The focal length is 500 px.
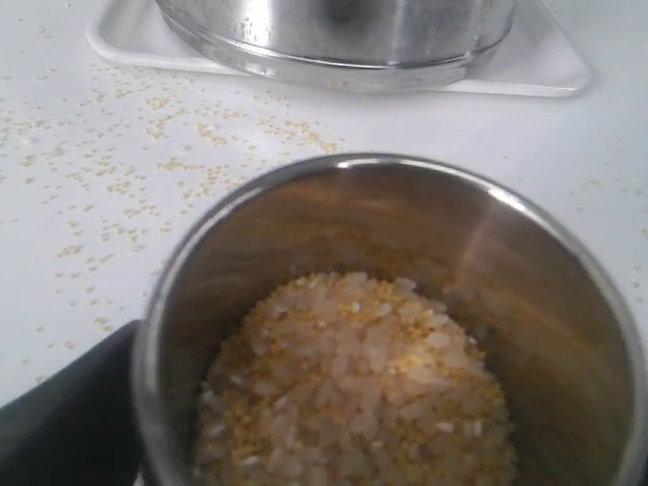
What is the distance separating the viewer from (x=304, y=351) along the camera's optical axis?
4.93 inches

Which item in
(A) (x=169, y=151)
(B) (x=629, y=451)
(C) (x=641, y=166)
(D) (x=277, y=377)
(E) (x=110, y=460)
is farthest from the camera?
(C) (x=641, y=166)

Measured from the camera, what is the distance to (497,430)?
11.6 centimetres

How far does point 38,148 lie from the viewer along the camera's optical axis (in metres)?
0.197

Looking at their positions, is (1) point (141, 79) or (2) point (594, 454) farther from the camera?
(1) point (141, 79)

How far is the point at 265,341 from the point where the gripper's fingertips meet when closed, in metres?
0.018

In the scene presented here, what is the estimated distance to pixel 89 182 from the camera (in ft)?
0.612

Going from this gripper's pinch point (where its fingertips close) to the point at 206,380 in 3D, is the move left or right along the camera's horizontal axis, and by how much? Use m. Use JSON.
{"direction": "left", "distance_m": 0.030}

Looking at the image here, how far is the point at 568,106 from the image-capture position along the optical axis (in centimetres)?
25.9

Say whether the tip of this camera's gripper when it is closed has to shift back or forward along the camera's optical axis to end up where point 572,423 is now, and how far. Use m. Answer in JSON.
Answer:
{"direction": "back", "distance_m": 0.027}

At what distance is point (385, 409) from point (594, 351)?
48 mm

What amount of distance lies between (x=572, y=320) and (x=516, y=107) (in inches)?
6.96

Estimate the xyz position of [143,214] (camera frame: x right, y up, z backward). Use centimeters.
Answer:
(-6.4, 0.2, -17.9)

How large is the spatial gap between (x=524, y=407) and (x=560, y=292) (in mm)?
27

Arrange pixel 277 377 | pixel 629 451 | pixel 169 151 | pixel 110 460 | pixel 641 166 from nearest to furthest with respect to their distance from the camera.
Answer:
pixel 629 451 < pixel 110 460 < pixel 277 377 < pixel 169 151 < pixel 641 166

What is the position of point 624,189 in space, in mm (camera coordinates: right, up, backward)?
(130, 13, -217)

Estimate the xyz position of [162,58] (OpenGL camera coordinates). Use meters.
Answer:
(-0.075, 0.076, -0.236)

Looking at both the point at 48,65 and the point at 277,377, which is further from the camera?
the point at 48,65

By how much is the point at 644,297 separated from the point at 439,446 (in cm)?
10.9

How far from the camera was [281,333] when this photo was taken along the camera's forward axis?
12.8 centimetres

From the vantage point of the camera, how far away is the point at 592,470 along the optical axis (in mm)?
86

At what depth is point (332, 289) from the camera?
0.451ft

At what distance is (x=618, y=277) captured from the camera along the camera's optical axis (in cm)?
18.1

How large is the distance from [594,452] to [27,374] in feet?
0.441

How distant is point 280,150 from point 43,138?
9.5 cm

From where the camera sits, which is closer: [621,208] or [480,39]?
[621,208]

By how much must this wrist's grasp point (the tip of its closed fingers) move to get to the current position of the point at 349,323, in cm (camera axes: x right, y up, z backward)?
(0.5, 0.5, -1.1)
